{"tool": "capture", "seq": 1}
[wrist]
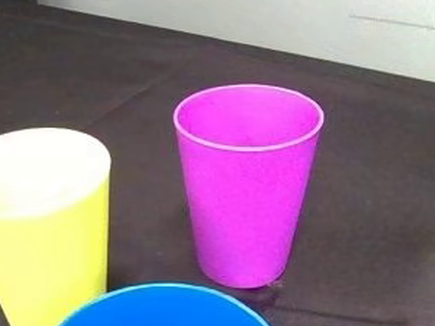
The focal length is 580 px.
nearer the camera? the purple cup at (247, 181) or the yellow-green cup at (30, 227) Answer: the yellow-green cup
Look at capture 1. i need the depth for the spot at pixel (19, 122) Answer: 42.7 centimetres
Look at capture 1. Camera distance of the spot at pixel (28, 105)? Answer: 45.2 centimetres
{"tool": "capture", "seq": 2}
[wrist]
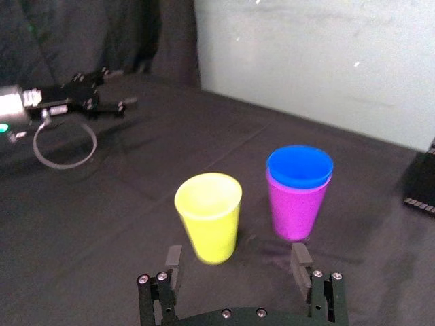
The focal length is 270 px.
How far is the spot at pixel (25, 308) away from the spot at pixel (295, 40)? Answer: 81.5 centimetres
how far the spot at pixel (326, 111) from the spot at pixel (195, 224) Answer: 68.0 centimetres
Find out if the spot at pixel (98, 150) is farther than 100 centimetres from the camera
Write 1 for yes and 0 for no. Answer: 0
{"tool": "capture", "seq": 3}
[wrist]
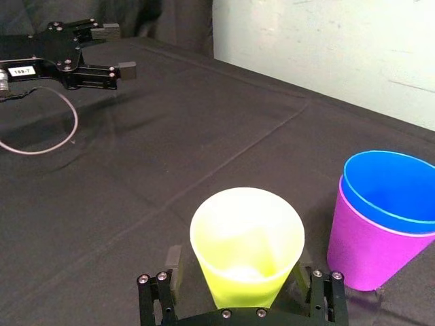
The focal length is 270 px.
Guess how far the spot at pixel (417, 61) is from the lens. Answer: 55.2 centimetres
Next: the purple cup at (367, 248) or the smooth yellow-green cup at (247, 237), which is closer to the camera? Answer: the purple cup
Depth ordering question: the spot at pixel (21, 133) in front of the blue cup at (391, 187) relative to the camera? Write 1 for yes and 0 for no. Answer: 0
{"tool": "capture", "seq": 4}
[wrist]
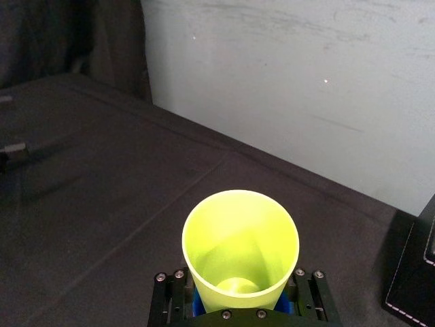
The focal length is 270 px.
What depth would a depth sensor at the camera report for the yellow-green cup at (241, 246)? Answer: 17.7 centimetres
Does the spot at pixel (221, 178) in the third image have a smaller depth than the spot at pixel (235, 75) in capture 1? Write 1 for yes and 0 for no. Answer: 1
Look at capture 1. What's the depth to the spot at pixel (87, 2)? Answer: 101.3 centimetres
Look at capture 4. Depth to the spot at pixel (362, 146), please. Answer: 60.7 centimetres
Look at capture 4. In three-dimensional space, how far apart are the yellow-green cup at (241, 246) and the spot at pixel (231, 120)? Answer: 68.6 centimetres
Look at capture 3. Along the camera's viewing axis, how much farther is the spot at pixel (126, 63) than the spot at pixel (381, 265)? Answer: 12.3 centimetres
